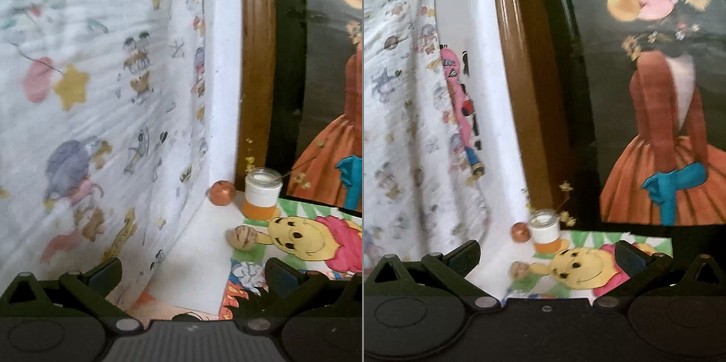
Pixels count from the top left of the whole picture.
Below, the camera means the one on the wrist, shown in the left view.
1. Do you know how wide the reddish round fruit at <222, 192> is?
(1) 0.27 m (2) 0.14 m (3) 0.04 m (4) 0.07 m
4
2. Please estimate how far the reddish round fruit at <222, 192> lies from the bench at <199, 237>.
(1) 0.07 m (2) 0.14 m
2
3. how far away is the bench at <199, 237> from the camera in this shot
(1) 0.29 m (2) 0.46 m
2
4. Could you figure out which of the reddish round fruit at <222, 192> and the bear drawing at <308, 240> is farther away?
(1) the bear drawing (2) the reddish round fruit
2
